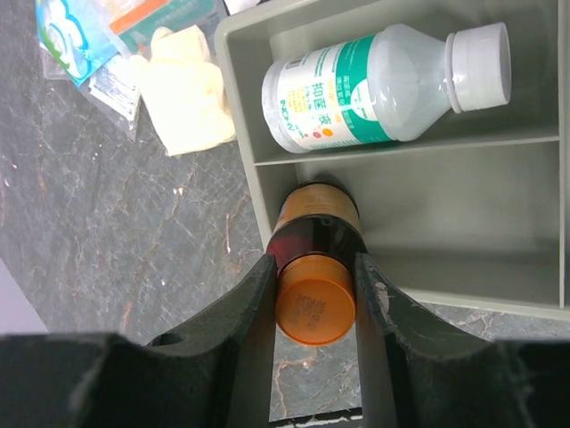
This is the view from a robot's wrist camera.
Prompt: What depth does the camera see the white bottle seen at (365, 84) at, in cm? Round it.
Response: 14 cm.

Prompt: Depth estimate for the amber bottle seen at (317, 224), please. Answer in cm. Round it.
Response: 16 cm.

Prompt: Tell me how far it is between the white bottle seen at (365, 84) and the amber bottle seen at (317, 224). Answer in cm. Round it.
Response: 6 cm.

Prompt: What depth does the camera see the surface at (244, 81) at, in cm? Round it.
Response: 20 cm.

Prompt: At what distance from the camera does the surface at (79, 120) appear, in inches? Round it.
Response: 14 in.

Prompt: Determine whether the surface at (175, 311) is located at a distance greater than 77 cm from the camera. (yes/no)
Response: No.

